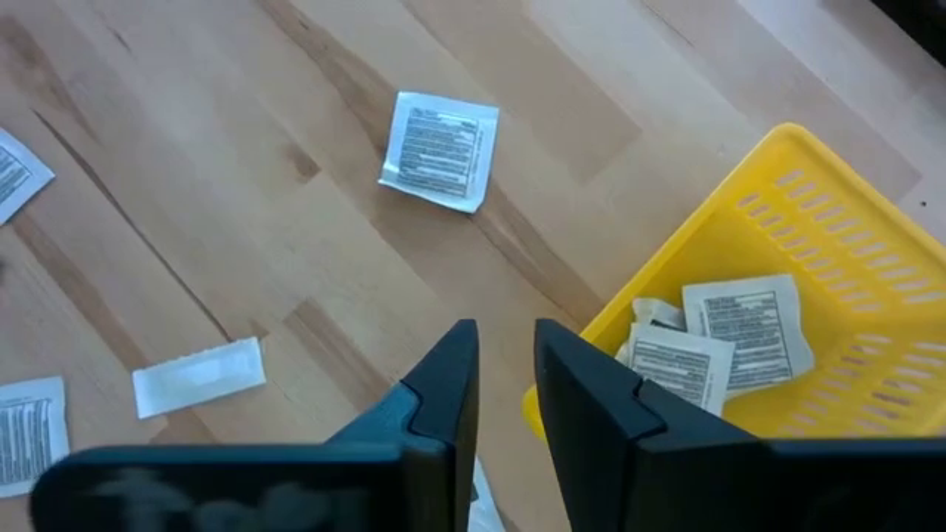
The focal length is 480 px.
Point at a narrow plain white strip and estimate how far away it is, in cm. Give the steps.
Position in the image: (212, 374)
Endpoints: (136, 396), (260, 359)
Apparent size = √((260 - 136)² + (396 - 359)²) = 129 px
Real size ≈ 6.0 cm
Depth = focal length · real size / apparent size = 480 · 6.0 / 129 = 22.3 cm
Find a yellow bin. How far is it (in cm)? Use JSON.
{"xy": [793, 219], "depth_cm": 21.0}
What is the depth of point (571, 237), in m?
0.234
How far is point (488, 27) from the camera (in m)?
0.248
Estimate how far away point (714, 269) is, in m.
0.229
